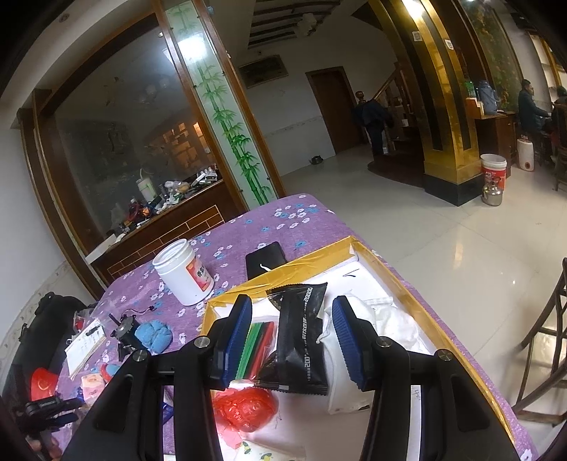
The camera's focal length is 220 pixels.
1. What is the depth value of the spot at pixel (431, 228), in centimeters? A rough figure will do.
144 cm.
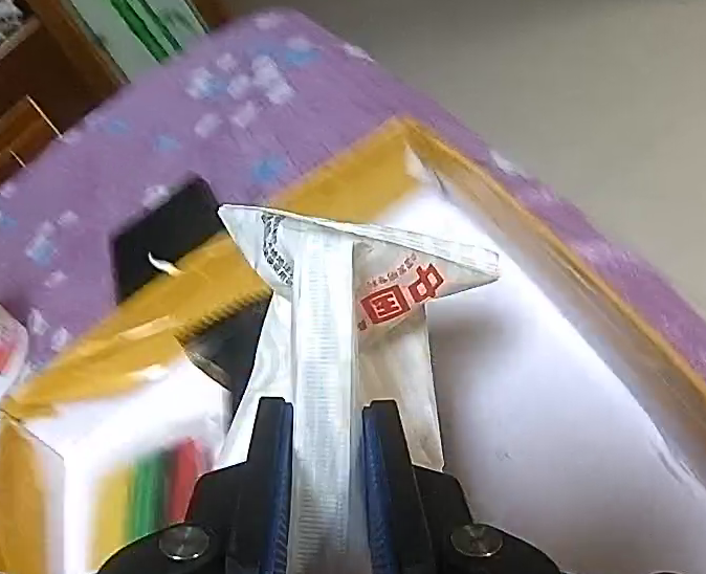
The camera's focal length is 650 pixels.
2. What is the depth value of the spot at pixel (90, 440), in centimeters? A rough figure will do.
28 cm.
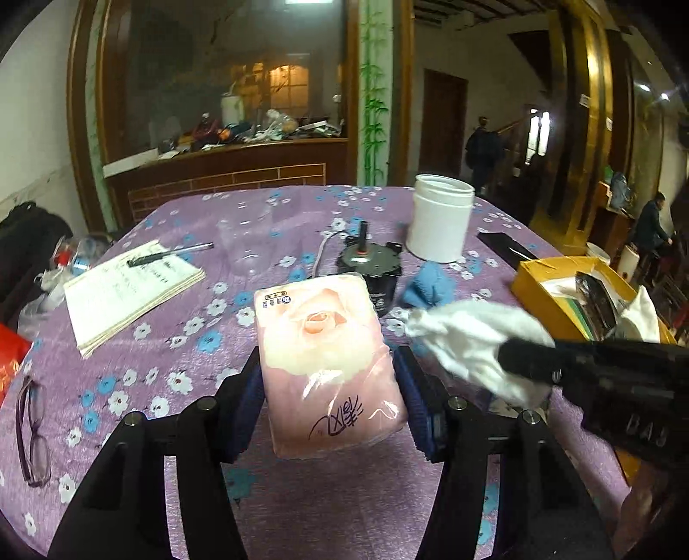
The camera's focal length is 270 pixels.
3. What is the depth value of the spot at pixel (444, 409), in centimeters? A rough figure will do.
7 cm.
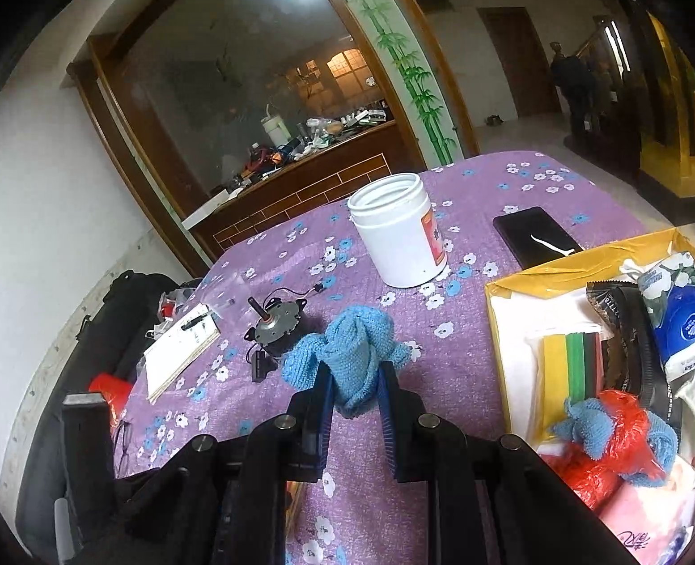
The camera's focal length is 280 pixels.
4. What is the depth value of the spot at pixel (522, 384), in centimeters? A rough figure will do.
16 cm.
